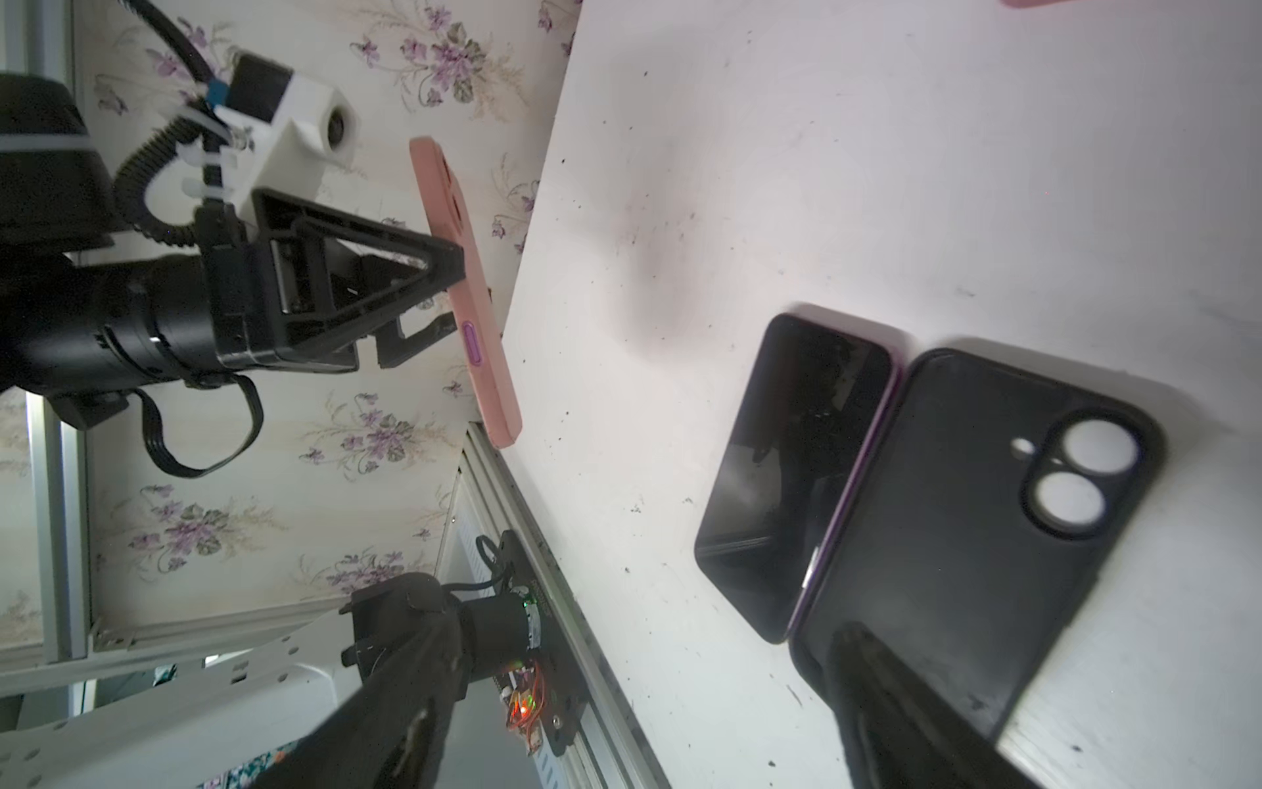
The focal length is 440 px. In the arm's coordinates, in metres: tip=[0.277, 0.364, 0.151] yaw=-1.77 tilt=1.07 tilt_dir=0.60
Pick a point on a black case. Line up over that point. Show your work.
Black case: at (970, 520)
Spot straight below the gripper: (910, 564)
Offset right in the image: about 0.022 m
Offset up in the image: about 0.018 m
Image right, in the arm's axes = (cos(yaw), sin(yaw)) = (cos(-1.77), sin(-1.77)) = (-0.198, -0.980)
Image up, in the arm's axes = (-sin(yaw), cos(yaw)) = (0.980, -0.198)
Move = offset right * image right + offset up * image up = 0.022 * (-0.198, -0.980) + 0.018 * (0.980, -0.198) = (0.013, -0.025) m
Goal = tip + move = (0.277, 0.364) + (0.013, -0.025) = (0.290, 0.339) m
Length of the move = sqrt(0.013^2 + (-0.025)^2) = 0.028 m
Lined up before moving (within 0.02 m)? 0.028 >= 0.02, so no
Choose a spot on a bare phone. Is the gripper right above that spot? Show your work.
Bare phone: at (793, 471)
Spot straight below the gripper: (910, 564)
Offset right in the image: about -0.048 m
Offset up in the image: about 0.035 m
Image right, in the arm's axes = (cos(yaw), sin(yaw)) = (cos(-1.77), sin(-1.77)) = (-0.198, -0.980)
Image up, in the arm's axes = (-sin(yaw), cos(yaw)) = (0.980, -0.198)
Move = offset right * image right + offset up * image up = -0.048 * (-0.198, -0.980) + 0.035 * (0.980, -0.198) = (0.044, 0.040) m
Goal = tip + move = (0.277, 0.364) + (0.044, 0.040) = (0.321, 0.404) m
Length of the move = sqrt(0.044^2 + 0.040^2) = 0.059 m
Lined up (within 0.02 m)? 0.059 >= 0.02, so no
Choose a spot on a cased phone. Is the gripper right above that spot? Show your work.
Cased phone: at (478, 321)
Spot straight below the gripper: (910, 564)
Offset right in the image: about -0.132 m
Offset up in the image: about 0.105 m
Image right, in the arm's axes = (cos(yaw), sin(yaw)) = (cos(-1.77), sin(-1.77)) = (-0.198, -0.980)
Image up, in the arm's axes = (-sin(yaw), cos(yaw)) = (0.980, -0.198)
Move = offset right * image right + offset up * image up = -0.132 * (-0.198, -0.980) + 0.105 * (0.980, -0.198) = (0.129, 0.109) m
Goal = tip + move = (0.277, 0.364) + (0.129, 0.109) = (0.406, 0.473) m
Length of the move = sqrt(0.129^2 + 0.109^2) = 0.169 m
Lined up (within 0.02 m)? 0.169 >= 0.02, so no
